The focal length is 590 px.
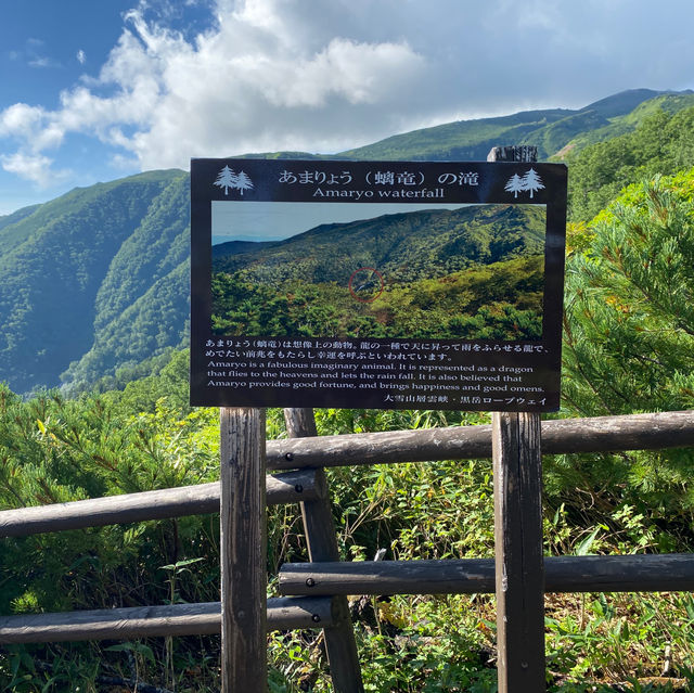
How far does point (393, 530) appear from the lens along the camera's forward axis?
3.17 meters

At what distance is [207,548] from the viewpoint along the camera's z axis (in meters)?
3.00

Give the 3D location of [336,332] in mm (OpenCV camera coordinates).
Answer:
(-31, -42, 1751)

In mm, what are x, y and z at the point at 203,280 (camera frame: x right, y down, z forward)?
(-434, -200, 1772)

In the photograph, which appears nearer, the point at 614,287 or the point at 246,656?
the point at 246,656

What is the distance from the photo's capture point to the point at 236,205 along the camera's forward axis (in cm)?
175

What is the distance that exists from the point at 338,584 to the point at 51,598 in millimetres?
1439

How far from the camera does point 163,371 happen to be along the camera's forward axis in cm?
5441

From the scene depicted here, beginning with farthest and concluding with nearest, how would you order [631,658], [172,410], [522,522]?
[172,410] > [631,658] > [522,522]

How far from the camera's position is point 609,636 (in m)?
2.28

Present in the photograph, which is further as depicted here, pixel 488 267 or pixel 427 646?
pixel 427 646

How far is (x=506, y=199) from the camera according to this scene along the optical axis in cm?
169

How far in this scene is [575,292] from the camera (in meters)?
2.49

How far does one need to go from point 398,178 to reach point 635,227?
1.27 meters

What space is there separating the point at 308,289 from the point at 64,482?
188 cm

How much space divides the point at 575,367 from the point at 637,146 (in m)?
43.4

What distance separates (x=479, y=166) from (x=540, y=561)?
1169mm

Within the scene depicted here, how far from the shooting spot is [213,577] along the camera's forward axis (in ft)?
9.65

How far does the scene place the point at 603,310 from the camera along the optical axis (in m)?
2.51

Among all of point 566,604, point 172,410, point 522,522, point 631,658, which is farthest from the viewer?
point 172,410

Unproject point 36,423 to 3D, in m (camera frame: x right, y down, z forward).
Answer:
(-1.76, 0.44, 3.33)

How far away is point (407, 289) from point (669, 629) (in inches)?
69.7

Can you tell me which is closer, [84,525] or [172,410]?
[84,525]
